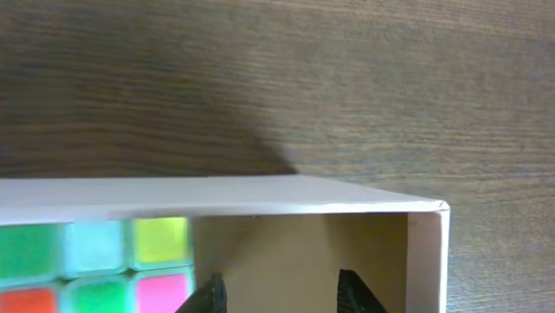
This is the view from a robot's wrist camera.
Now find how far the cube at column 77, row 284 is from the spot at pixel column 424, row 156.
Answer:
About 7.1 inches, straight-line.
What's the difference between how far the spot at pixel column 371, row 67 is and how far the cube at column 77, row 284 is from the camera?
Answer:
It's 3.6 inches deeper.
In this picture, how far from the camera is the spot at pixel column 439, row 114?
Answer:
Maybe 7.9 inches.
What depth would a depth sensor at the camera report for the spot at pixel column 39, row 251?
Answer:
That's 3.7 inches.
How far is the spot at pixel column 368, row 53 located from the spot at pixel column 39, row 251?
Answer:
Estimated: 6.8 inches.
